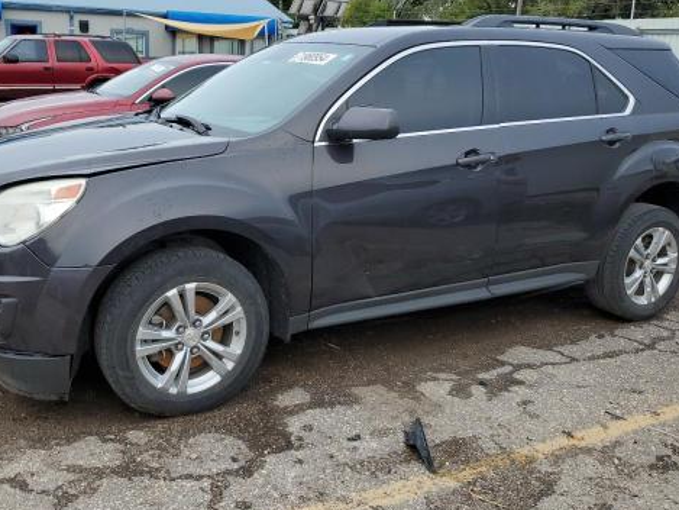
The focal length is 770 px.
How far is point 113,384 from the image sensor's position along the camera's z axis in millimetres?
3304

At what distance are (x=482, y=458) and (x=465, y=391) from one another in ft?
2.23

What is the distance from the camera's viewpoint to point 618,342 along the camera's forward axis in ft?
15.6

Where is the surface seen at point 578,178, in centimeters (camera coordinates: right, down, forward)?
(140, -45, 455)

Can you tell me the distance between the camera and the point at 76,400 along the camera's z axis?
11.9 ft

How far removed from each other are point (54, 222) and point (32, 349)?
0.54 m

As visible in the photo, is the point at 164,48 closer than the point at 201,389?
No

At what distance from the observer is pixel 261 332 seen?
3.60 meters

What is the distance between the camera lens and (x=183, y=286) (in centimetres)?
335

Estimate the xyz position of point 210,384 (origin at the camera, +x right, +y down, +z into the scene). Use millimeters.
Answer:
(-590, 593, 3509)

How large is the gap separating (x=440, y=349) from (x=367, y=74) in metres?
1.64

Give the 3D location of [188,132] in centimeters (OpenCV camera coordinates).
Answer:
(-76, -62, 385)

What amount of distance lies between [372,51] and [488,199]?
101cm

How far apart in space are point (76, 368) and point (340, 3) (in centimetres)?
1491

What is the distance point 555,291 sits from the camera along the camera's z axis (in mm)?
5754

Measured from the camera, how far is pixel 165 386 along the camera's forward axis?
3.39 metres

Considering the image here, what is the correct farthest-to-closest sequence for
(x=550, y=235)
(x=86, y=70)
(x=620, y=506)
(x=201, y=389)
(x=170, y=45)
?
1. (x=170, y=45)
2. (x=86, y=70)
3. (x=550, y=235)
4. (x=201, y=389)
5. (x=620, y=506)

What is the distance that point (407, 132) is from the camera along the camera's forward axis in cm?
399

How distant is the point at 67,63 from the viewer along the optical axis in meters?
16.6

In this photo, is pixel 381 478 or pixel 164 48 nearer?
pixel 381 478

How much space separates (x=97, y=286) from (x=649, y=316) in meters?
3.61

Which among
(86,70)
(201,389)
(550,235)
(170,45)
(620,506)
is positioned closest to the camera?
(620,506)

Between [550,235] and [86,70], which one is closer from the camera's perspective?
[550,235]
